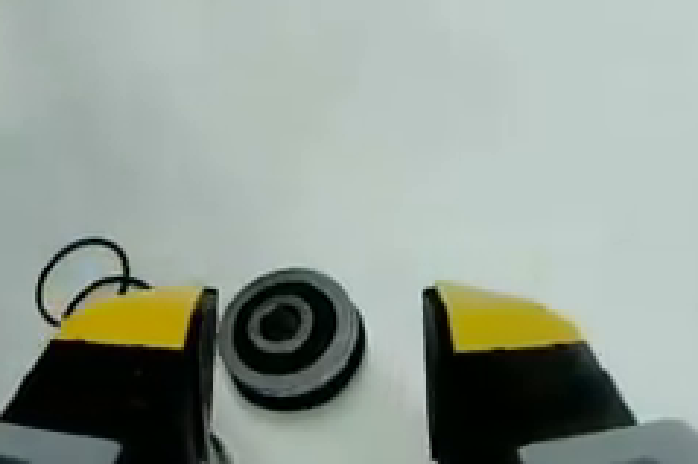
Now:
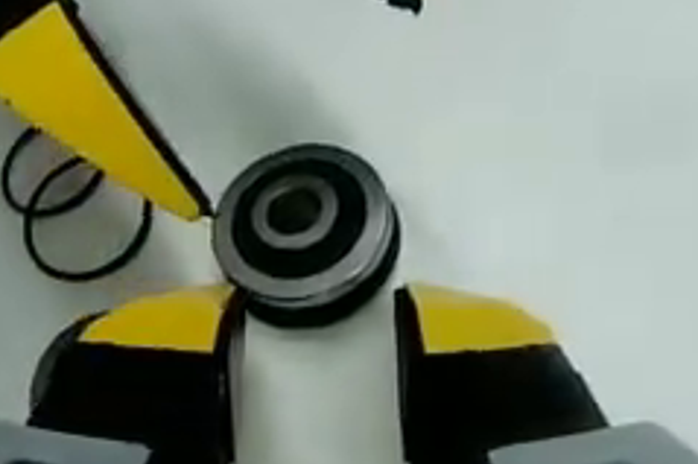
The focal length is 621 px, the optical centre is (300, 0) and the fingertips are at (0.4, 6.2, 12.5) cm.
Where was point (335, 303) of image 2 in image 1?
[317, 390]
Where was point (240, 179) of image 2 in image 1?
[236, 300]
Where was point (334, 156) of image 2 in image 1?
[311, 278]
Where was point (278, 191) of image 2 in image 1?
[267, 308]
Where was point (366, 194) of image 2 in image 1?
[337, 309]
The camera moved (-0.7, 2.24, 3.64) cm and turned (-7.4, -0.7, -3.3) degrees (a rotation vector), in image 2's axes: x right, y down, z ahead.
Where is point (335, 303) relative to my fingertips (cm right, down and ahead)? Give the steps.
Same point in image 1: (317, 390)
Lens distortion: too large to triangulate
Estimated depth ~ 12.1 cm
Right of the camera ~ 0.7 cm
Down from the camera ~ 6.4 cm
From the fingertips = (right, down, depth) - fingertips = (0.7, 6.4, 12.1) - (0.4, 6.2, 12.5) = (0.3, 0.2, -0.4) cm
Between the fingers? yes
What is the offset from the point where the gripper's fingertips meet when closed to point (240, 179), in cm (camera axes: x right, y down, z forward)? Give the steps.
Same point in image 1: (236, 300)
Lens distortion: too large to triangulate
Estimated depth ~ 14.4 cm
Right of the camera = (x - centre x) * depth / focal length = (240 - 300) * 14.4 / 621 = -1.4 cm
Down from the camera = (y - centre y) * depth / focal length = (179 - 0) * 14.4 / 621 = 4.2 cm
From the fingertips = (right, down, depth) - fingertips = (-1.4, 4.2, 14.4) - (0.4, 6.2, 12.5) = (-1.8, -2.0, 1.9) cm
Between the fingers? no
